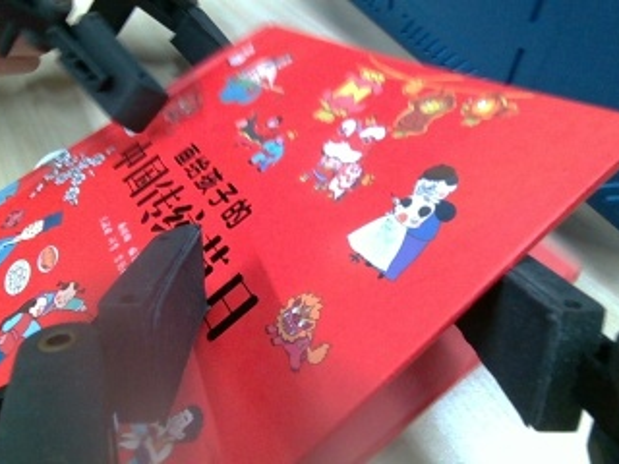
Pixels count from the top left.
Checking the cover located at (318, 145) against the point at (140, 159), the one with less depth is the cover located at (318, 145).
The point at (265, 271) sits 0.091 m from the camera.
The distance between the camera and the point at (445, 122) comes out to 0.099 m.
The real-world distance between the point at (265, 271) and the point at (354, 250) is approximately 0.020 m.
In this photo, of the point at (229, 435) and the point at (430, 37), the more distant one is the point at (430, 37).
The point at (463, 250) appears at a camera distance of 0.078 m.
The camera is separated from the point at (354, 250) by 0.086 m.
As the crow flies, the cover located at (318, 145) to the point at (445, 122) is 0.033 m.
